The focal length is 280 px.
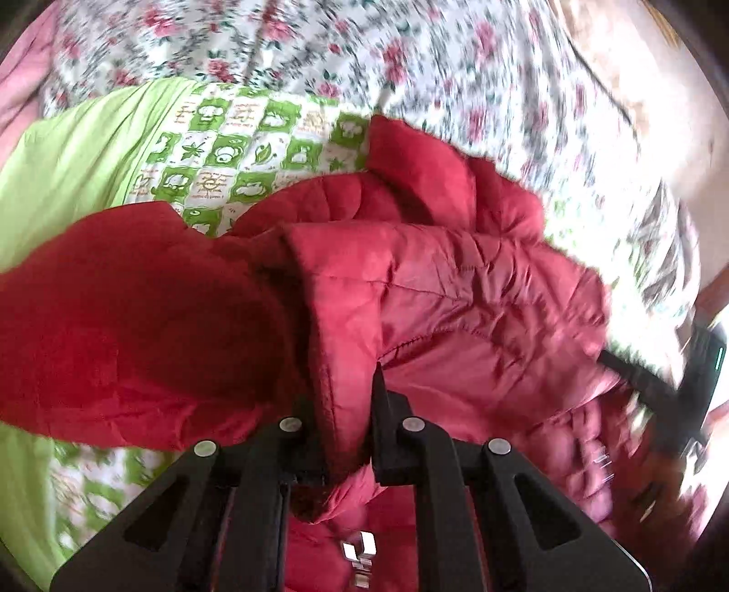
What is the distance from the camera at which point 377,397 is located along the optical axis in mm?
91

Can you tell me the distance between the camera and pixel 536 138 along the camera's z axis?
0.928ft

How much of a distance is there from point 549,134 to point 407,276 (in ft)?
1.16

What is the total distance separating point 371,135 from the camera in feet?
0.88

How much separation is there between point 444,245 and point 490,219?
151 millimetres

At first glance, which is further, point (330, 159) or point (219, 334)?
point (330, 159)

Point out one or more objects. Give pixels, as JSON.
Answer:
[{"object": "red quilted jacket", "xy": [455, 309]}, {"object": "floral bedspread", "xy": [409, 54]}, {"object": "sleeve", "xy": [115, 328]}]

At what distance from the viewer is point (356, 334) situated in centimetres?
10.3

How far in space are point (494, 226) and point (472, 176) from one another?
6.3 cm

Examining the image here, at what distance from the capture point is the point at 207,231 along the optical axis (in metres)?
0.22

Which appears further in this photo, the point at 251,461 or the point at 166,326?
the point at 166,326

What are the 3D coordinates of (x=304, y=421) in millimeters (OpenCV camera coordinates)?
(-15, 38, 81)

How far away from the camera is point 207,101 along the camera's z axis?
0.22 meters

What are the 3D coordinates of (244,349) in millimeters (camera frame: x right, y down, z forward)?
(-56, 26, 138)

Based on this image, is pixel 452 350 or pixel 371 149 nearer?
pixel 452 350

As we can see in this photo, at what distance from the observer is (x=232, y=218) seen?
234 millimetres

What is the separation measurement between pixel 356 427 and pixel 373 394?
0.049 feet

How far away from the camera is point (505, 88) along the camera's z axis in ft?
0.74
